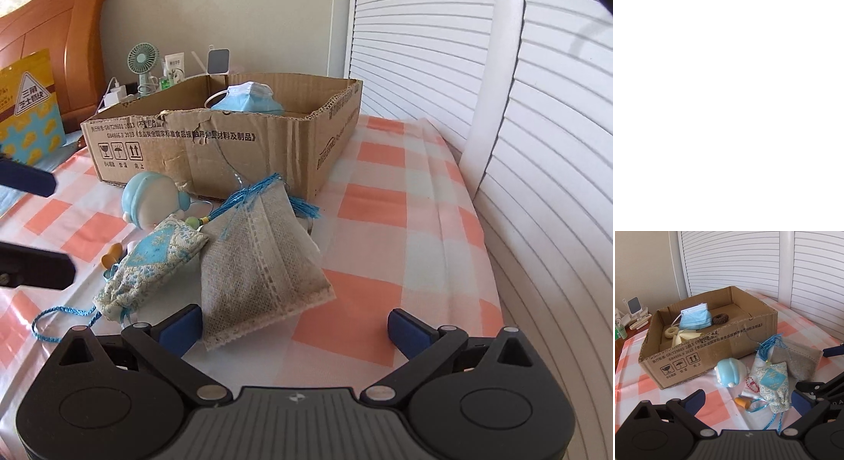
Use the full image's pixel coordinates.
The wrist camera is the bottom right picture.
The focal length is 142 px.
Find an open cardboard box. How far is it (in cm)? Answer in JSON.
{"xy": [720, 351], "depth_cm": 23.6}
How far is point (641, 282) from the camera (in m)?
0.616
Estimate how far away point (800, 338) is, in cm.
30.8
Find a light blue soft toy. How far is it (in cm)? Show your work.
Pixel: (730, 374)
Edge pixels: (716, 376), (746, 367)
Size in the image = sqrt((746 - 716)^2 + (376 - 367)^2) = 31 px
Real size ≈ 4.8 cm
Depth = focal length * real size / size in the image = 142 * 4.8 / 31 = 22.0 cm
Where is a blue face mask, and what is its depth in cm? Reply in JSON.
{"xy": [695, 319], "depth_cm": 32.2}
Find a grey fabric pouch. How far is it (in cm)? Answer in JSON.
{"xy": [796, 361], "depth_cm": 21.7}
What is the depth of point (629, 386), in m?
0.228
